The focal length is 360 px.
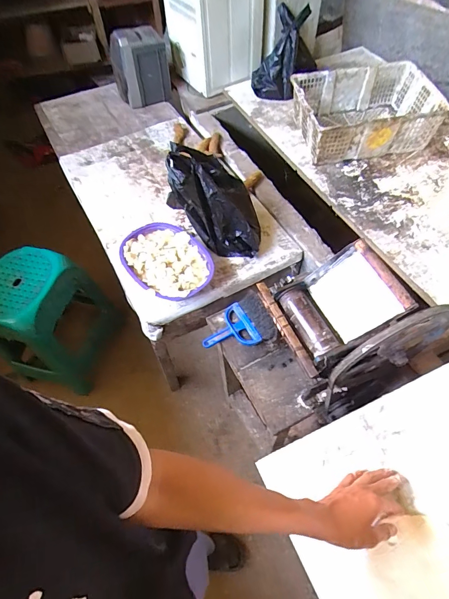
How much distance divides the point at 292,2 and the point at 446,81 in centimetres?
72.2

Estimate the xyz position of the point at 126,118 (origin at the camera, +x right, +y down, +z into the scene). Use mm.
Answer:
(-454, -842, 1685)

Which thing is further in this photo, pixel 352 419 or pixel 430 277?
pixel 430 277

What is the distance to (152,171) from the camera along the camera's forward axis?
139.2cm

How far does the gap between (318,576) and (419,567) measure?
14.2 centimetres

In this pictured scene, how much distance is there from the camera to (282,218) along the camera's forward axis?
4.067 feet

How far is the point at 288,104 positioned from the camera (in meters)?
1.530

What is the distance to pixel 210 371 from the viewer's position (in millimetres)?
1601

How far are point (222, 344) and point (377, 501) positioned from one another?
1.796ft

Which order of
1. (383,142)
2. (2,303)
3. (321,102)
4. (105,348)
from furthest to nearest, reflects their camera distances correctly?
1. (105,348)
2. (321,102)
3. (383,142)
4. (2,303)

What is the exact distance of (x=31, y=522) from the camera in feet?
0.741

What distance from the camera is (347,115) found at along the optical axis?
1518 millimetres

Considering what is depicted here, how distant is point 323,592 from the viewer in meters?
0.496

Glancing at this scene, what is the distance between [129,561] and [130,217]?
109.4 centimetres

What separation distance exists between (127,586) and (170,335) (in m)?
0.833

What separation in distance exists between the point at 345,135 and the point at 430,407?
3.197 ft

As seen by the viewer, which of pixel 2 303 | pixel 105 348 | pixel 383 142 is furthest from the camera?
pixel 105 348

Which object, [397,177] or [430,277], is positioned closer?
[430,277]

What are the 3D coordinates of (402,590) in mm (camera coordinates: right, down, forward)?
(242, 396, 492)

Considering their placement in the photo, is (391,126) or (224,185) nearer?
(224,185)

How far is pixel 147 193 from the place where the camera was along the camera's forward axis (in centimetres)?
134.3

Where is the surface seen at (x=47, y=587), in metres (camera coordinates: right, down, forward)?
(-0.120, 0.195, 0.245)

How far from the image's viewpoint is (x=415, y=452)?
58.7cm
